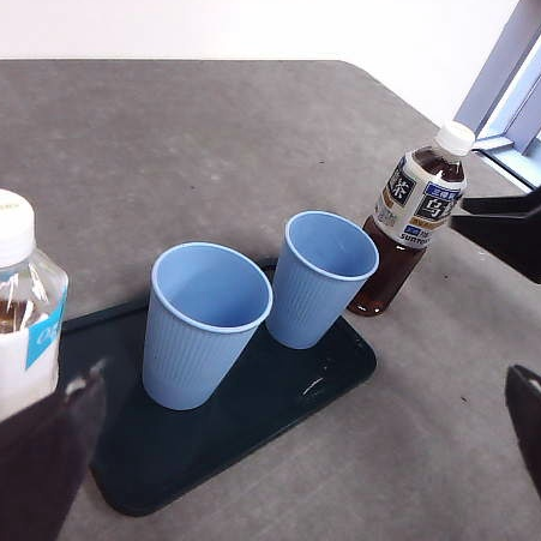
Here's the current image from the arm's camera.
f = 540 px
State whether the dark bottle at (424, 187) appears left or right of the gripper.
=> In this image, the dark bottle at (424, 187) sits on the gripper's right.
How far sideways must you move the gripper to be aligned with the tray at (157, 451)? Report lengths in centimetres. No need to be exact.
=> The lateral offset of the tray at (157, 451) from the gripper fingertips is 11 cm left.
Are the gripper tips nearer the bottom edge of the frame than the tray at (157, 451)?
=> No.
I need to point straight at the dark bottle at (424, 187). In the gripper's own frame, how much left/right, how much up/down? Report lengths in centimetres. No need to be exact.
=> To center the dark bottle at (424, 187) on the tool axis, the gripper moves 10 cm right and 4 cm down.
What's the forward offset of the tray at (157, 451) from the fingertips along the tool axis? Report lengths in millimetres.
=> The tray at (157, 451) lies ahead of the gripper tips, along the gripper axis, by 205 mm.
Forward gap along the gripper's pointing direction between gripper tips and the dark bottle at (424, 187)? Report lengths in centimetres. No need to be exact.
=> Along where the gripper points, the separation between its tips and the dark bottle at (424, 187) is 35 cm.
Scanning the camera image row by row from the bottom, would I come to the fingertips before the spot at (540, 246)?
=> Yes.
